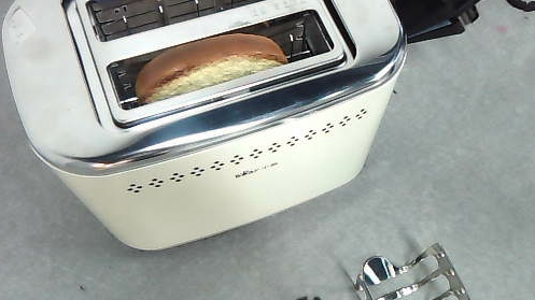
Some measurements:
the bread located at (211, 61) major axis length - 0.093 m
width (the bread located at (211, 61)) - 0.030 m
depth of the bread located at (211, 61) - 0.305 m
